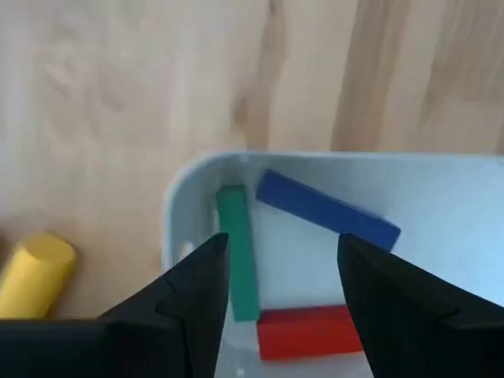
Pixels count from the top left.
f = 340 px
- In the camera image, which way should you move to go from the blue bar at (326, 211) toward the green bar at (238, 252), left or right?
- Left.
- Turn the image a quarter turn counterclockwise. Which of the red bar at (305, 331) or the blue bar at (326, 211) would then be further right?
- The red bar.
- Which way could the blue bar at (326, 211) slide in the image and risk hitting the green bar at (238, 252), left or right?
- Left.
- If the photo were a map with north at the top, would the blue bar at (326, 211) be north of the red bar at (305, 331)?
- Yes.
